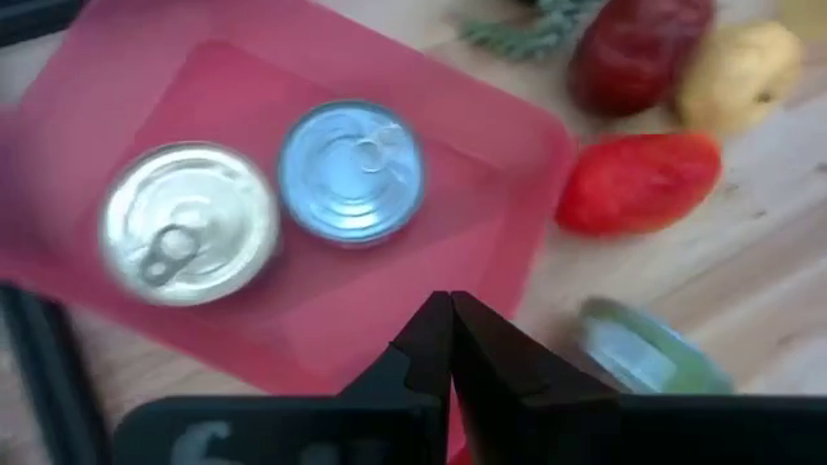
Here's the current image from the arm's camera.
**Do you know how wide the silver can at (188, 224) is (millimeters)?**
85 millimeters

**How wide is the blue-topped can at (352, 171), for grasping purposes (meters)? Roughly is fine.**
0.08 meters

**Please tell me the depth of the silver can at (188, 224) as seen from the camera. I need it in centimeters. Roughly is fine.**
21 centimeters

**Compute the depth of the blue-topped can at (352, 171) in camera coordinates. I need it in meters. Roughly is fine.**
0.24 meters

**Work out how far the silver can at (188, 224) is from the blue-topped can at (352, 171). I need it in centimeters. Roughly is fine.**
9 centimeters

